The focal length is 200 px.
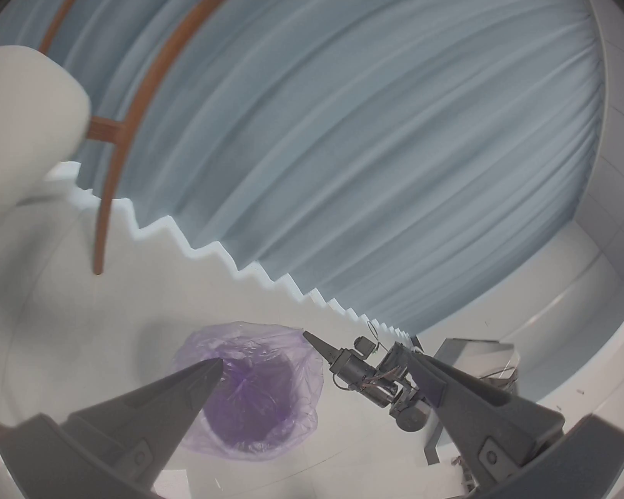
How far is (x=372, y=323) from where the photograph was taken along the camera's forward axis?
1.494 meters

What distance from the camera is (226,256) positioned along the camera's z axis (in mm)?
755

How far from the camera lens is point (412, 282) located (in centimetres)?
119.0

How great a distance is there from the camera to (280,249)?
80.3 cm

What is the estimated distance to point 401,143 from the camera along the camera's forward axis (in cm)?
58.1

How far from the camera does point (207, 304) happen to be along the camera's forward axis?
0.577 metres

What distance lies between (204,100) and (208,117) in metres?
0.045

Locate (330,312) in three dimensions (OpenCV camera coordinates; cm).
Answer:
(10.9, 36.8, 113.1)

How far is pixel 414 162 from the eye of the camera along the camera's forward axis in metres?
0.592

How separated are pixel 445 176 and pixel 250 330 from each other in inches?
34.17

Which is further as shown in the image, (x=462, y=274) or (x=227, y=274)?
(x=462, y=274)

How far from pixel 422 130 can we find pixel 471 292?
177.5 centimetres

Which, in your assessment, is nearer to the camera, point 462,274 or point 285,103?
point 285,103

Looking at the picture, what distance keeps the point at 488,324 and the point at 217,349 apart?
2.664 meters

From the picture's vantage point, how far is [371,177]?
2.101ft

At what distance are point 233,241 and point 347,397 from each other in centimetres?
84.6

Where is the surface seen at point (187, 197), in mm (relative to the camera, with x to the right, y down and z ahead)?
(-408, -176, 584)

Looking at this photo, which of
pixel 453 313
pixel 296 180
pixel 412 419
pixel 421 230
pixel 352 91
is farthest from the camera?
pixel 453 313

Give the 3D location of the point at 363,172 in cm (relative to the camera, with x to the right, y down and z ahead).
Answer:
(17.4, -26.2, 63.8)

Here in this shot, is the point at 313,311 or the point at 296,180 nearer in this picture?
the point at 296,180

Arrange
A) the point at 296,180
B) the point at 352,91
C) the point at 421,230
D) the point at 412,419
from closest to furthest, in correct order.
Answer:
the point at 412,419, the point at 352,91, the point at 296,180, the point at 421,230

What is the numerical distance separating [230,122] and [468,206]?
3.458ft

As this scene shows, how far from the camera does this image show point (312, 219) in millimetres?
734
